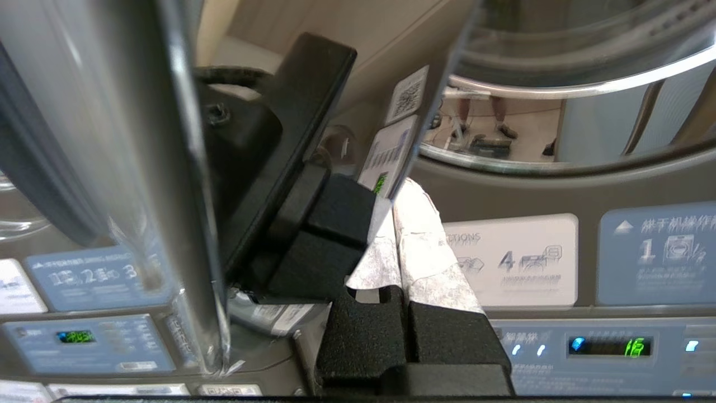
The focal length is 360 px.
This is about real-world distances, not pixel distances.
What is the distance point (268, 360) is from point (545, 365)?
370 mm

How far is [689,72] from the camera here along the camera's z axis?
25.9 cm

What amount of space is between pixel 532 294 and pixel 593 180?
119mm

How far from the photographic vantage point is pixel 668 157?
0.919 feet

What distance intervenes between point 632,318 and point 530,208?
146 mm

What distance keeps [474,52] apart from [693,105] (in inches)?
6.46

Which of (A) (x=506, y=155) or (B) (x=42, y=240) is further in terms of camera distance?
(B) (x=42, y=240)

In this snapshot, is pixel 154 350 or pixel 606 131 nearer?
pixel 606 131

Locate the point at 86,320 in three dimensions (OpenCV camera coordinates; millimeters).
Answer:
(-404, 173, 537)

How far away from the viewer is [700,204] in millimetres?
287

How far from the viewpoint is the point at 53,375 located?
0.609m

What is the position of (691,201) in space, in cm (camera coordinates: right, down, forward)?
(26.9, -0.3, 28.8)

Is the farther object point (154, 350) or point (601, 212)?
point (154, 350)

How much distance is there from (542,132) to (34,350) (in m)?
0.798

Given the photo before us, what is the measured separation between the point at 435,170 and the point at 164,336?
1.526 feet

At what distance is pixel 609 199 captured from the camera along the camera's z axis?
0.299 m

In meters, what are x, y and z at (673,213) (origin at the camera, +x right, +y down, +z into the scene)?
(0.260, 0.007, 0.293)

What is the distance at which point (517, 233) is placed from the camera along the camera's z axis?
32.5 centimetres

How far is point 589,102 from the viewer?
277 millimetres

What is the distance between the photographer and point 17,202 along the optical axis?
0.485 meters

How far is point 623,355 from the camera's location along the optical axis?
1.138ft
